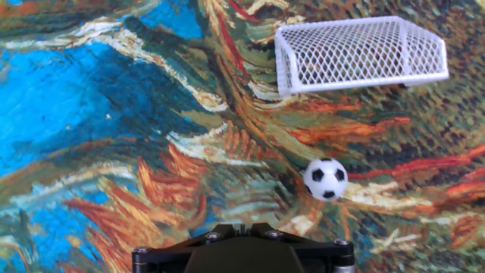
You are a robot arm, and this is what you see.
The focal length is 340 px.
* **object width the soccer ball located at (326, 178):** 3.4 cm
